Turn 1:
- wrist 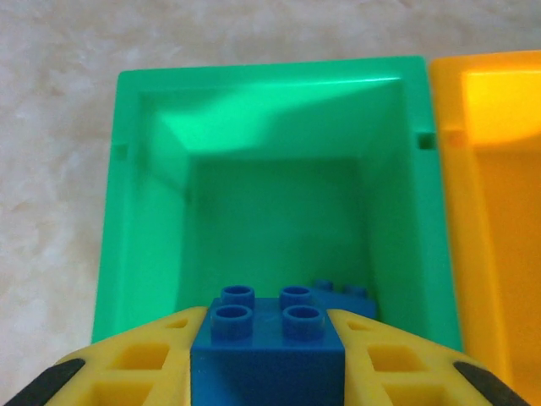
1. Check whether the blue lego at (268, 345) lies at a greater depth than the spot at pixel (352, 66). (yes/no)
no
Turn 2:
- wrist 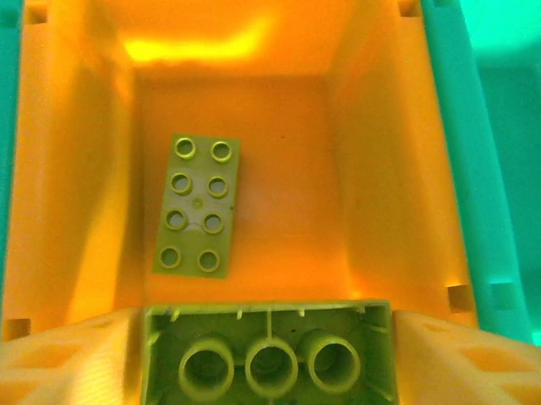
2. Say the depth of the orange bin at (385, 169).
4.6 in
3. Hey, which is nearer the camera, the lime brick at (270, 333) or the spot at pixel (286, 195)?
the lime brick at (270, 333)
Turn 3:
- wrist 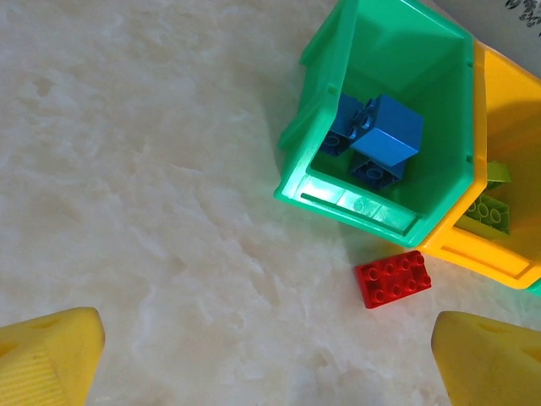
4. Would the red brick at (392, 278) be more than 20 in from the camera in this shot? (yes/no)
no
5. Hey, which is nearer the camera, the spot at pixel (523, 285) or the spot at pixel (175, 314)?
the spot at pixel (175, 314)
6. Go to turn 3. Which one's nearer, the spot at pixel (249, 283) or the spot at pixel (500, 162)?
the spot at pixel (249, 283)
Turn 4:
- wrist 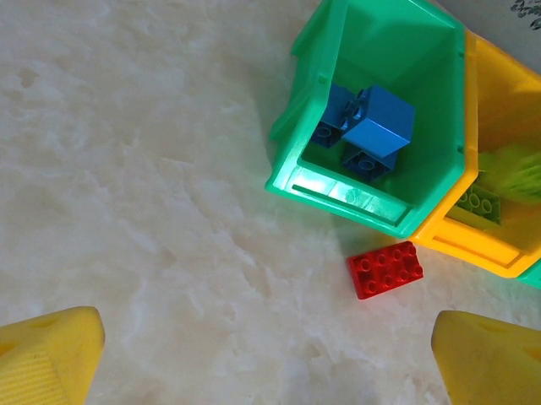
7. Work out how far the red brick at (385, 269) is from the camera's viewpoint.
10.0 in
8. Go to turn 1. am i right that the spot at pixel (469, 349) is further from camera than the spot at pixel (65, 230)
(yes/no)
no
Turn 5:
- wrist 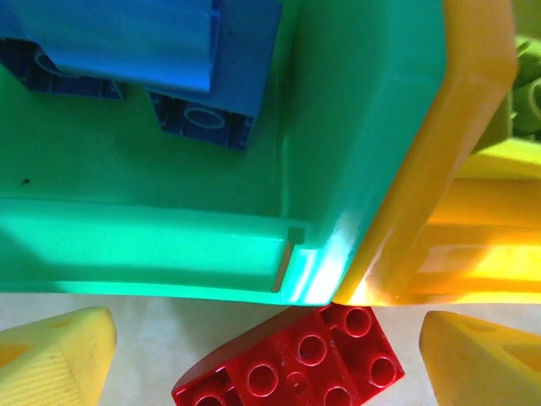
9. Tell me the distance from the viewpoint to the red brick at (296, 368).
3.8 in
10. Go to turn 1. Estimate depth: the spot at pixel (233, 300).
3.3 in
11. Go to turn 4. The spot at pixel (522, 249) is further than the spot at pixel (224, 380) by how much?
3.0 in
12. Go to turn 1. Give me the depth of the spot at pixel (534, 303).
6.7 in
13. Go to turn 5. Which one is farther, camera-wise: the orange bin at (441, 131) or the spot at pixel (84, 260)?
the spot at pixel (84, 260)
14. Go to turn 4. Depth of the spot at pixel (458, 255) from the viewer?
10.7 in
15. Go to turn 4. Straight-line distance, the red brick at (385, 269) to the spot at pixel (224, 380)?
5.5 in
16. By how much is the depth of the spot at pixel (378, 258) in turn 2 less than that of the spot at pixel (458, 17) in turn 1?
3.4 in
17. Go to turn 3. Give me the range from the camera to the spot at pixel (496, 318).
12.1 in
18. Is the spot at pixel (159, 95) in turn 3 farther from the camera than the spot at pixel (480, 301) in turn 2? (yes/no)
yes
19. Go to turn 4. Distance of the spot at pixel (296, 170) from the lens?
8.5 in
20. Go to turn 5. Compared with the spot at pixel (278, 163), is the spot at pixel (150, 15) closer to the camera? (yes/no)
yes
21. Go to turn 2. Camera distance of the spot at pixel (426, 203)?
3.6 in
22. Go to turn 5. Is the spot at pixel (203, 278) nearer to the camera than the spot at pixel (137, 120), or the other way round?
the spot at pixel (203, 278)
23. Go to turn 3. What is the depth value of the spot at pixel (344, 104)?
10.2 in
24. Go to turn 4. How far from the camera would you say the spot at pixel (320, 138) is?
10.8 in
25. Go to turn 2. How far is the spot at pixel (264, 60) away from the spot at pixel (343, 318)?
4.9 in
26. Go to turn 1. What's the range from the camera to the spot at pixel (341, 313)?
3.4 in
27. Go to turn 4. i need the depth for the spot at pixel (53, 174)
8.0 in
